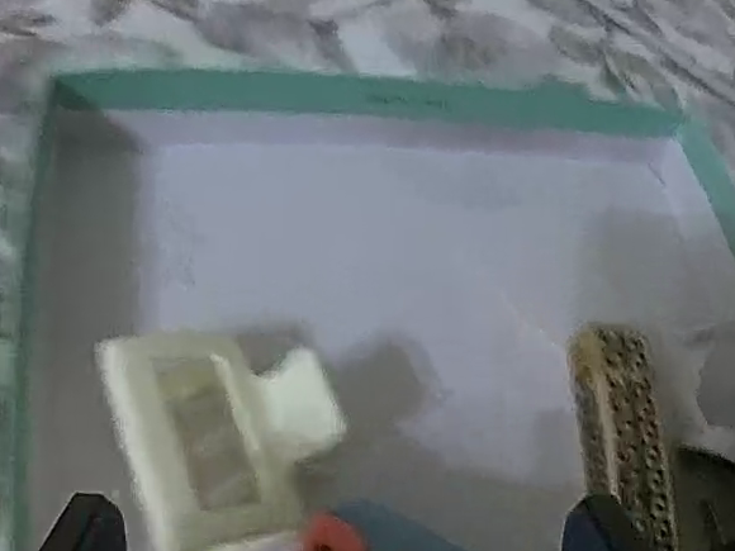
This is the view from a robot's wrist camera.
toward the white clip, the camera-relative depth direction for the box @ (x=369, y=96): closer
In image terms, the vertical direction the box @ (x=369, y=96) must move to reach the white clip is down.
In this picture, the white clip is positioned, with respect to the patterned block @ (x=622, y=438), to the left.
